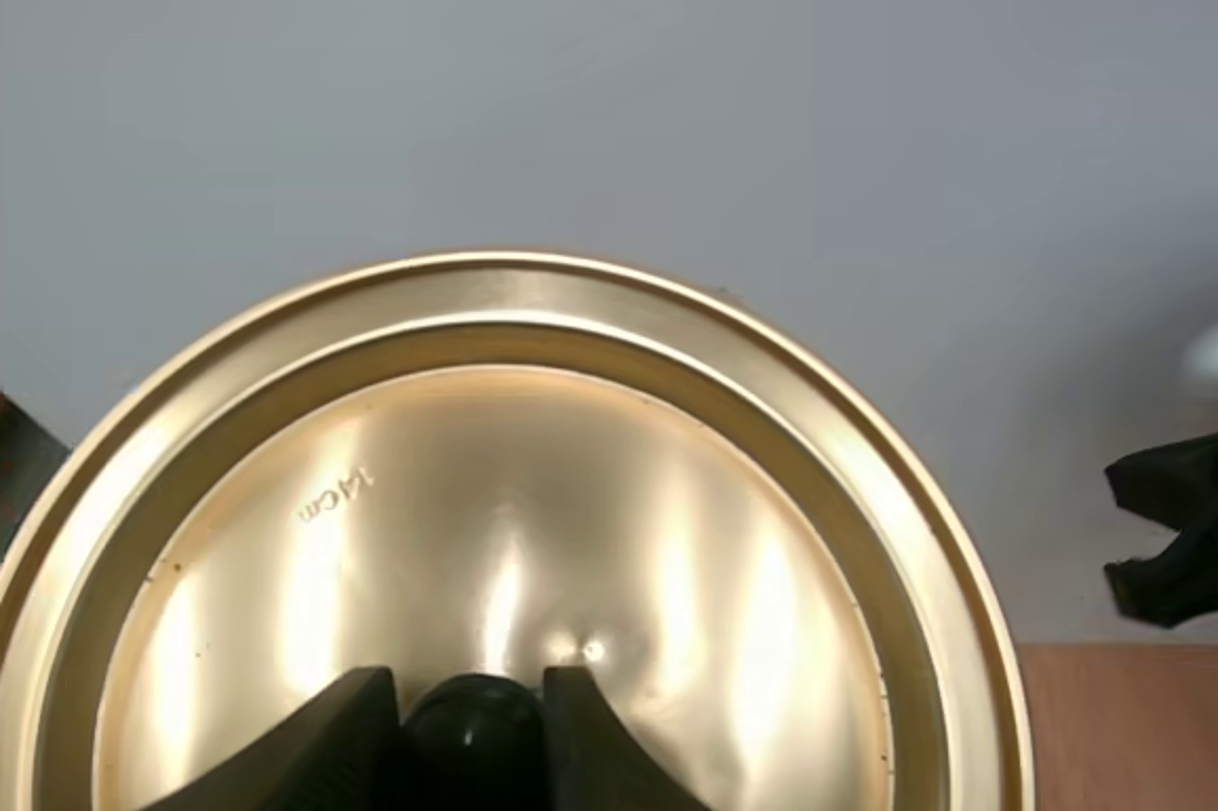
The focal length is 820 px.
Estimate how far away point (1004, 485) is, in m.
0.40
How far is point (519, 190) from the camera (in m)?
0.30
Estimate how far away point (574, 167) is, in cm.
28.8
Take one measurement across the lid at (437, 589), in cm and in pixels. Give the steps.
Physical size ≈ 15.9 cm
Edge pixels: (18, 541), (1012, 655)
Size in the image = sqrt((1012 - 18)^2 + (655 - 541)^2) = 1001 px
